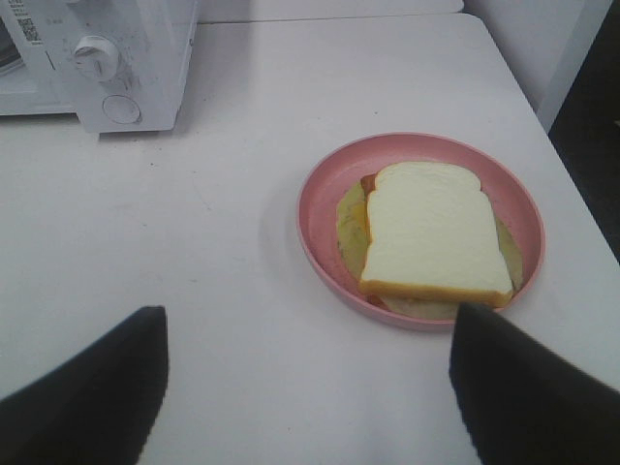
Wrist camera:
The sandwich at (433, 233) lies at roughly 37.8 cm from the camera.
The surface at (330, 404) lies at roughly 34.6 cm from the camera.
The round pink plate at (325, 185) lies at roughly 46.4 cm from the camera.
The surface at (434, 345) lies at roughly 37.3 cm from the camera.
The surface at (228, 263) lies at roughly 42.6 cm from the camera.
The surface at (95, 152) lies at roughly 51.7 cm from the camera.
